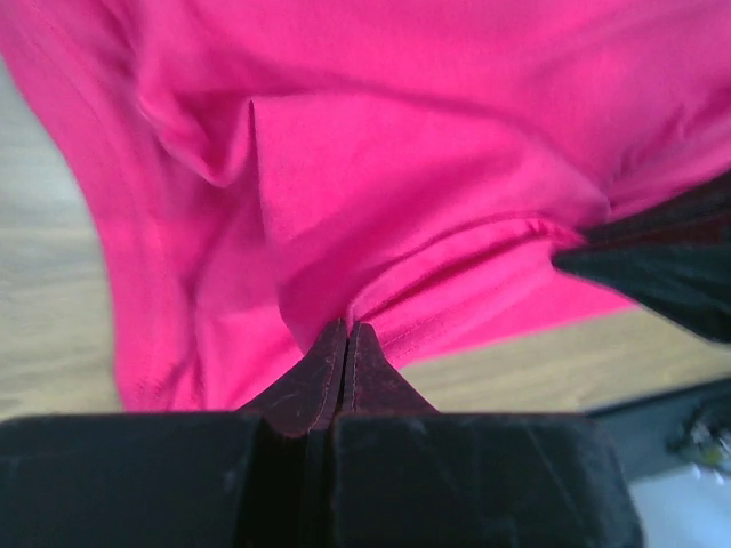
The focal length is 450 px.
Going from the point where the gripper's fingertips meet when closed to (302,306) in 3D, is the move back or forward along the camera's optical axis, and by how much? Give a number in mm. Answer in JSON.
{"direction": "forward", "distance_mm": 40}

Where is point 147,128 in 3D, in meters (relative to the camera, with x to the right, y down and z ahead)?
(-0.085, -0.059, 0.171)

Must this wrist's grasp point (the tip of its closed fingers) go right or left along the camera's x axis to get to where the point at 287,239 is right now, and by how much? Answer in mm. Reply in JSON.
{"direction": "left", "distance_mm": 28}

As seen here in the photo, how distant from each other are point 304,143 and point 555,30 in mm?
125

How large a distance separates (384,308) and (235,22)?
124 mm

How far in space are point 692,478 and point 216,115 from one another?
2.269 ft

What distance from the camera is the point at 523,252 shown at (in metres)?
0.218

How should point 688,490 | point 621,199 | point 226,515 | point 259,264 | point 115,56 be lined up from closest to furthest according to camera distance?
point 226,515 → point 115,56 → point 259,264 → point 621,199 → point 688,490

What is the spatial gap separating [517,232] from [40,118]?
0.661 feet

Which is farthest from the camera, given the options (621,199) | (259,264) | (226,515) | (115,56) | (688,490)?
(688,490)

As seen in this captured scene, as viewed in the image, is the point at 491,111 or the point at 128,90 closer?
the point at 128,90

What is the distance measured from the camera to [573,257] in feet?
0.689

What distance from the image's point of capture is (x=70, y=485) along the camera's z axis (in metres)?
0.031

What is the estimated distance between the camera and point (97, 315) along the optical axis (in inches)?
7.84

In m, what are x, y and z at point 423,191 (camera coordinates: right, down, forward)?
(0.024, -0.040, 0.201)

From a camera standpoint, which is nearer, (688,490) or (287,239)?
(287,239)

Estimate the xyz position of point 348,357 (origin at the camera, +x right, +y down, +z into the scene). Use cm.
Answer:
(-0.5, 1.9, 10.7)

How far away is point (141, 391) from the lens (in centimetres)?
21.8

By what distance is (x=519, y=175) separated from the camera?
0.206 m

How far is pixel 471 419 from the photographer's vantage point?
0.034 metres

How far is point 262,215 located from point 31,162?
0.281ft

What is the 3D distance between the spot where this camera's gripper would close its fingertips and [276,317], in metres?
0.084

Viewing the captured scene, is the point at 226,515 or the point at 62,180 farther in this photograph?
the point at 62,180

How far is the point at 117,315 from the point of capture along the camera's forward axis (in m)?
0.198

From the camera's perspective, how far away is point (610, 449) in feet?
0.107

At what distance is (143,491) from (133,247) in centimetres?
18.2

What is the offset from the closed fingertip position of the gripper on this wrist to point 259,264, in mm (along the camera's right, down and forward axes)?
(-44, -24, 56)
